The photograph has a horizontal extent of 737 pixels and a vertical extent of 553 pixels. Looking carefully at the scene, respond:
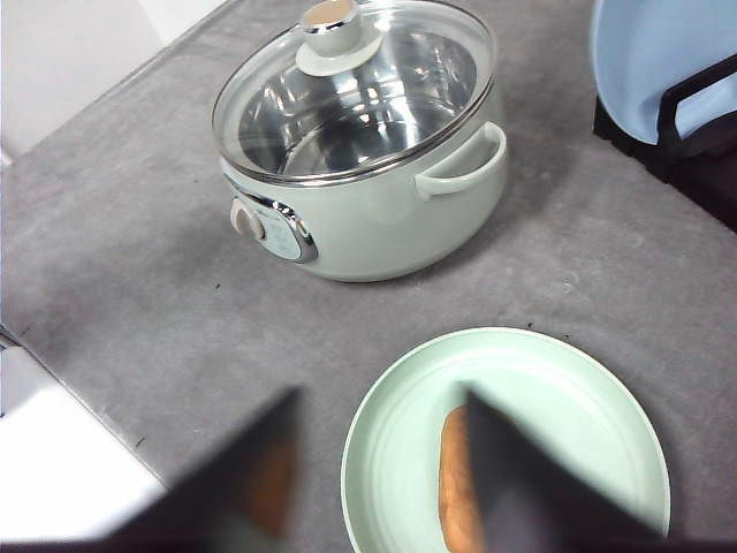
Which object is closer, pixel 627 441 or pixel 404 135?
pixel 627 441

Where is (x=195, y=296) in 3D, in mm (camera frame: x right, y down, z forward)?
(-181, 21, 514)

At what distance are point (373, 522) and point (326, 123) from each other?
0.371 metres

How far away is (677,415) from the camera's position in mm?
346

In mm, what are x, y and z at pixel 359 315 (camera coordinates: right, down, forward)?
(-16, 35, 455)

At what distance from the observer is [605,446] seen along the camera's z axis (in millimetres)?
337

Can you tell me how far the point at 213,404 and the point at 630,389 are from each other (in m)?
0.321

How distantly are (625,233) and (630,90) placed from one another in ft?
0.411

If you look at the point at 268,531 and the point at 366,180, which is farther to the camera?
the point at 366,180

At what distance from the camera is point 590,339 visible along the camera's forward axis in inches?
15.42

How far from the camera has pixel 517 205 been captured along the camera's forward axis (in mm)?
487

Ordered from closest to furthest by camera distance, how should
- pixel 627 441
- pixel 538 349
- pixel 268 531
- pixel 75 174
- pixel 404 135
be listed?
1. pixel 268 531
2. pixel 627 441
3. pixel 538 349
4. pixel 404 135
5. pixel 75 174

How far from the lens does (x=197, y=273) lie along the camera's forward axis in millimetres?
535

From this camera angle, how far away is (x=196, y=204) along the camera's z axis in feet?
1.981

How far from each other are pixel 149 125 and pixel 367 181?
509 millimetres

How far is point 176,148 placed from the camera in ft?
2.244

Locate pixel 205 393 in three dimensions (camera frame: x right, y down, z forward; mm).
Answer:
(-147, 101, 444)

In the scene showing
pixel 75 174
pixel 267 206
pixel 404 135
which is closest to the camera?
pixel 267 206

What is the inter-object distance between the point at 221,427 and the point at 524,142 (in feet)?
1.297

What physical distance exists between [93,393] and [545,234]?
42.8 centimetres

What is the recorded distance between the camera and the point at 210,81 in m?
0.773

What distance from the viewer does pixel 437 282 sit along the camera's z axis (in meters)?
0.456
